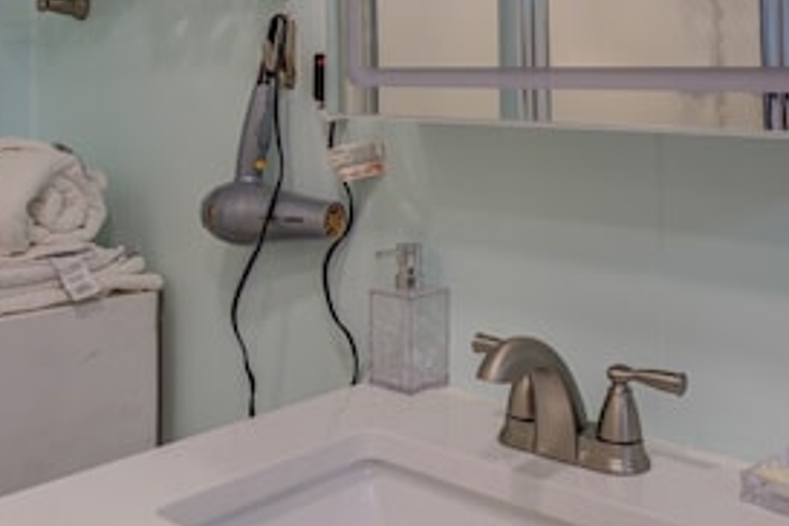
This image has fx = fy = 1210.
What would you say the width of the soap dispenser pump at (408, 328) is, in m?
0.071

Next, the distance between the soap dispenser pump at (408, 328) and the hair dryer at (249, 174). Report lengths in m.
0.228

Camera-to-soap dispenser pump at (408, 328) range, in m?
1.144

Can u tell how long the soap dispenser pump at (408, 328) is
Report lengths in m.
0.140

